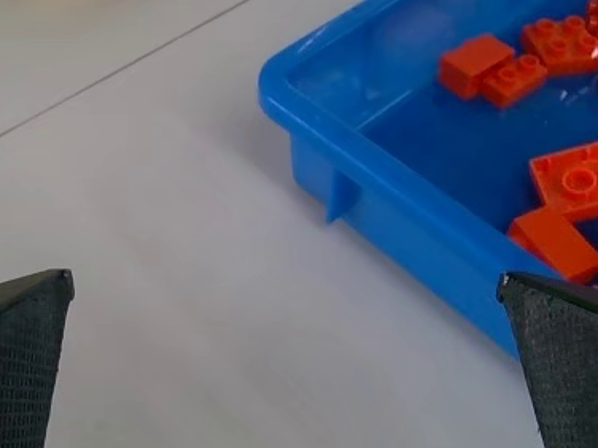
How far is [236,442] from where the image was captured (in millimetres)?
204

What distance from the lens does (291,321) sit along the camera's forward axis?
0.232 metres

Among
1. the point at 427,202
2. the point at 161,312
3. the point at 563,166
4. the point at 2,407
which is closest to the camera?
the point at 2,407

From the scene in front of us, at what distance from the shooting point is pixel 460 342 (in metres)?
0.231

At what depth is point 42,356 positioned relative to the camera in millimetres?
85

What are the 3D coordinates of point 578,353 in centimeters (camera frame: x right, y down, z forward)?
(3.7, 1.7, 8.6)

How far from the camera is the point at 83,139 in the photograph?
0.281m

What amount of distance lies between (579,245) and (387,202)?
0.263 ft

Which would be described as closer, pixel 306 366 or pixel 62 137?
pixel 306 366

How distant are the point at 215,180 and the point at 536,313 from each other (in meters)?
0.190

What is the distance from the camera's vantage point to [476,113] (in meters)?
0.296

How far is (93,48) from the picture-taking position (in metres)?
0.319

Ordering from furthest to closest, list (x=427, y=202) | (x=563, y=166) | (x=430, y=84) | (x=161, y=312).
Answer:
(x=430, y=84), (x=563, y=166), (x=161, y=312), (x=427, y=202)

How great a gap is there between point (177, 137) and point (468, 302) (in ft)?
0.476

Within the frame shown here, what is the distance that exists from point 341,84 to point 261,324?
0.103 meters

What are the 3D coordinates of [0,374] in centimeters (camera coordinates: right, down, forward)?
(-3.5, 1.8, 7.0)

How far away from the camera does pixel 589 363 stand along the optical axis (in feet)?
0.273

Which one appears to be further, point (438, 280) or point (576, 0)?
point (576, 0)

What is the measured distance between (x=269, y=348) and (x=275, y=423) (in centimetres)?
2.8

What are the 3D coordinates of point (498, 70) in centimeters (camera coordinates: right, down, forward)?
(9.1, -7.1, 30.2)

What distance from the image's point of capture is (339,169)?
0.218 metres

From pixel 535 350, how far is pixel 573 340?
1.1cm

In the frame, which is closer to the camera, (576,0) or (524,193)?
(524,193)
